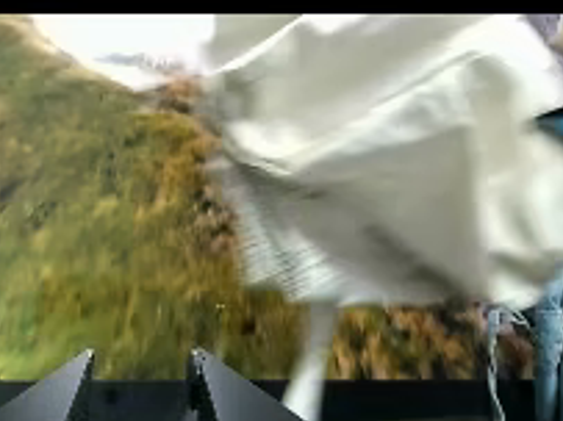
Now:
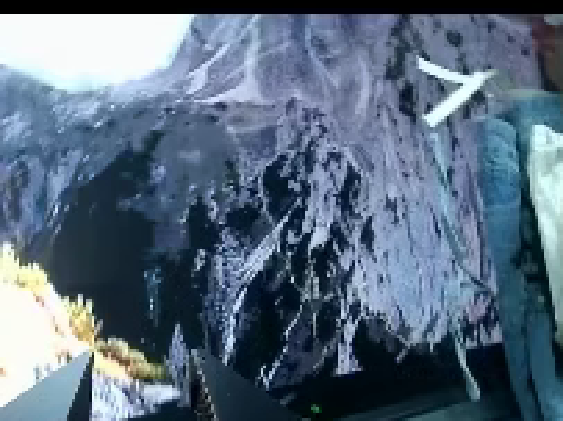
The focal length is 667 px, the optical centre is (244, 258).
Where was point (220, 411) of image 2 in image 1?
on the gripper
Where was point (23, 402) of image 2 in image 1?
on the gripper
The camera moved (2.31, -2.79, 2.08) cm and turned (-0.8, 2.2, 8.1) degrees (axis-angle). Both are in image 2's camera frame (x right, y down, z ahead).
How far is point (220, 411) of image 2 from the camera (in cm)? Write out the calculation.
Match in image 1: it moves with the camera, so can't triangulate
Depth: about 12.7 cm
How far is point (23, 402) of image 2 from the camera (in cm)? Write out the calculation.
Match in image 1: it moves with the camera, so can't triangulate
Depth: about 12.4 cm
